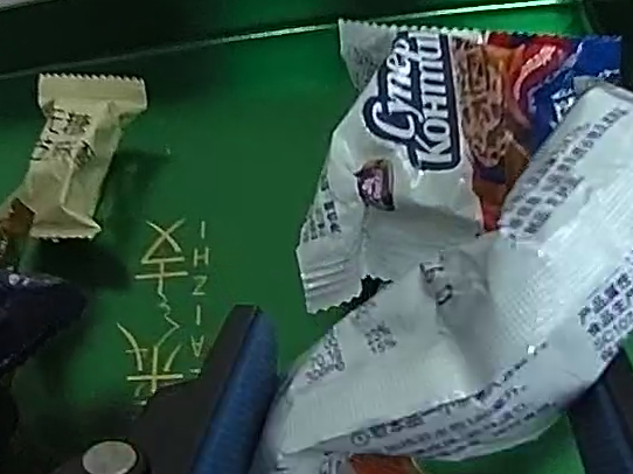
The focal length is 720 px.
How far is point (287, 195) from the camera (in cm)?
20.4
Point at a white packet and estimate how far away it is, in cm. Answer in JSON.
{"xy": [471, 351], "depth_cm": 9.1}
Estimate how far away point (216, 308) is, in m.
0.181
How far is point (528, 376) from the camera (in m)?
0.089
